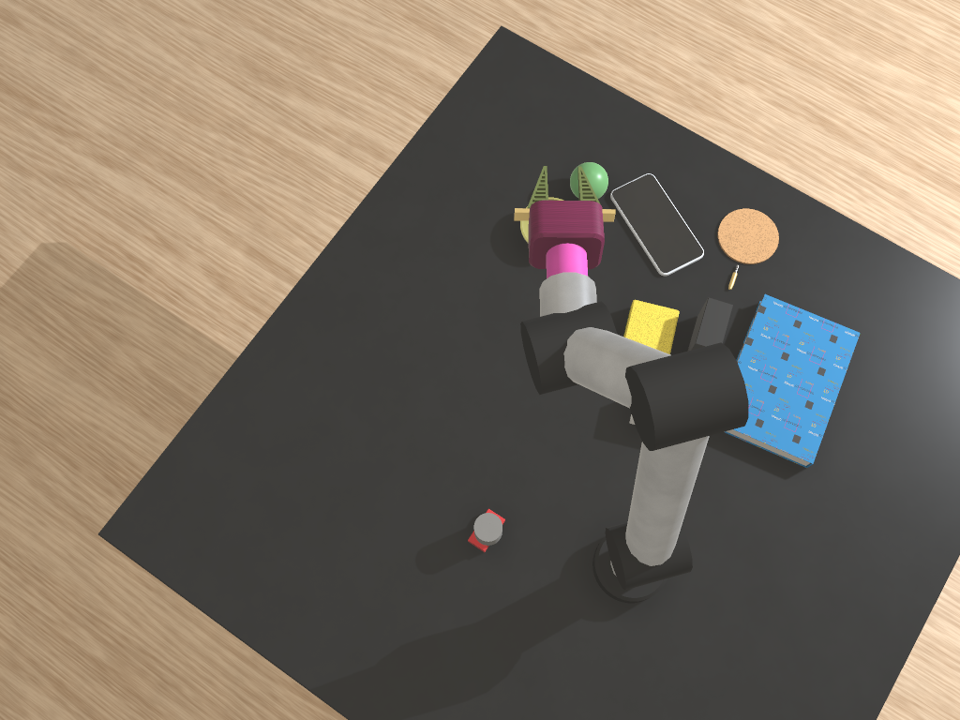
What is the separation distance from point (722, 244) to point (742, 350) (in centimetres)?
17.4

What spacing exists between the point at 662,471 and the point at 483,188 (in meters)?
0.699

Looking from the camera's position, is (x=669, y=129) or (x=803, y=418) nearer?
(x=803, y=418)

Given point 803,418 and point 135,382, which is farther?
point 135,382

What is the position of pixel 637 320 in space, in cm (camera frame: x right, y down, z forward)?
(22.1, -5.6, 134.4)

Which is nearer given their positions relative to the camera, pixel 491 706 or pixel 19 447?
pixel 491 706

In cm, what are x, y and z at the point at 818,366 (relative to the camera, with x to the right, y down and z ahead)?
(46.7, 0.8, 132.3)

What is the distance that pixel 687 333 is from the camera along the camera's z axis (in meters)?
1.368

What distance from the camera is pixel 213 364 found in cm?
213.2

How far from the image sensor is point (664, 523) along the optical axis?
0.968 metres

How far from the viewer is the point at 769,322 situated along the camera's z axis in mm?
1344

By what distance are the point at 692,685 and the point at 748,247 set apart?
0.621m

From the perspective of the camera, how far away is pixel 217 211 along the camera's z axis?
225.4 centimetres

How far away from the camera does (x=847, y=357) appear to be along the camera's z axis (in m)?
1.326

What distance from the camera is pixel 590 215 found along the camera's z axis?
97.3cm

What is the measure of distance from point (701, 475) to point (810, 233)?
0.407 metres

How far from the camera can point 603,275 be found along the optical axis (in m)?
1.398

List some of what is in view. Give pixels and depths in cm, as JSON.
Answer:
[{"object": "box", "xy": [711, 323], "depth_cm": 129.7}, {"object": "phone", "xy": [656, 224], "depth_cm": 141.4}]
